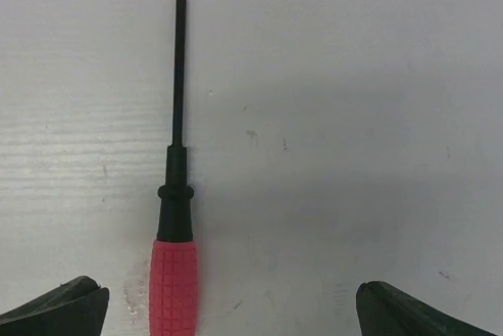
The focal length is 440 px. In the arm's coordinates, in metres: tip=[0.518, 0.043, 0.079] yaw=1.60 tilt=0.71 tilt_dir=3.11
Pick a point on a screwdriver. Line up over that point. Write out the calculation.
Screwdriver: at (173, 247)
Spot straight below the gripper: (223, 247)
Error right in the image: about -0.023 m
Error up in the image: about 0.004 m
Image right, in the arm's axes = (cos(yaw), sin(yaw)) = (cos(1.60), sin(1.60)) = (-0.029, 1.000)
Image up, in the arm's axes = (-sin(yaw), cos(yaw)) = (-1.000, -0.029)
Move = error right * image right + error up * image up = -0.023 * (-0.029, 1.000) + 0.004 * (-1.000, -0.029) = (-0.003, -0.023) m
New position = tip + move = (0.518, 0.043) + (-0.003, -0.023) = (0.515, 0.020) m
Length of the move = sqrt((-0.003)^2 + (-0.023)^2) = 0.023 m
Lined up before the move (within 0.02 m)? 0.023 >= 0.02, so no
